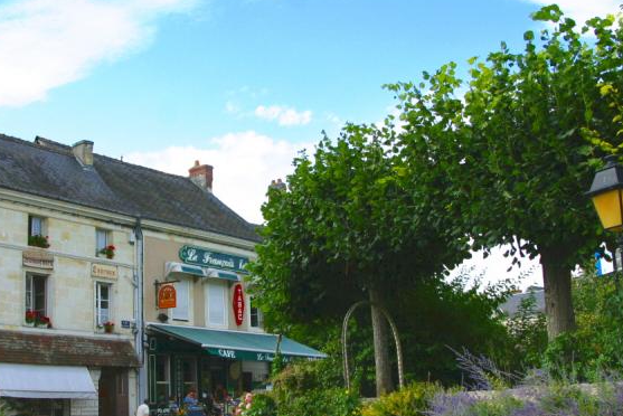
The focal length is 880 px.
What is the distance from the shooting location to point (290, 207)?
15395 millimetres

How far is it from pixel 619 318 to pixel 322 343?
8.97 meters

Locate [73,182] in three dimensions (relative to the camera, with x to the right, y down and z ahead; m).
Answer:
(-7.77, -0.83, 28.12)

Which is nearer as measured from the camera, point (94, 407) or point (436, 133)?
point (436, 133)

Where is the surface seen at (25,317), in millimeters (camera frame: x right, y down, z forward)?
(-8241, 3136, 24566)

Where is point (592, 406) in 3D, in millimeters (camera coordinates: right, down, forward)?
(2809, 2000, 9005)

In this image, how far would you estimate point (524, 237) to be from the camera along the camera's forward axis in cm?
1192

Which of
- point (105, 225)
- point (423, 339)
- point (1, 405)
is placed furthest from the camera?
point (105, 225)

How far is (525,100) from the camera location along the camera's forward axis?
1188cm

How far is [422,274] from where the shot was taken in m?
15.0

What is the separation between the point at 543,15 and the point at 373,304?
215 inches

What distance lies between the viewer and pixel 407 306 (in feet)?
55.1

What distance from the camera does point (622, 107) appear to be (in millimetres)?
10796

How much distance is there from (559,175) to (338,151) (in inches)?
172

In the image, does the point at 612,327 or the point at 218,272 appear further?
the point at 218,272

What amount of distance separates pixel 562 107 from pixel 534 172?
2.95 ft

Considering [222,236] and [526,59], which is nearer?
[526,59]

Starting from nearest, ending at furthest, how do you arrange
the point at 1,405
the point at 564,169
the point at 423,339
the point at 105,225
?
the point at 564,169 → the point at 423,339 → the point at 1,405 → the point at 105,225

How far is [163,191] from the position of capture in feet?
108

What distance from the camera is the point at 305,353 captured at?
30.1 meters

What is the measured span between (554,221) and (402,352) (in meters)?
5.21

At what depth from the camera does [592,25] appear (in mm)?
11876

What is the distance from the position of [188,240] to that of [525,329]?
15.6m
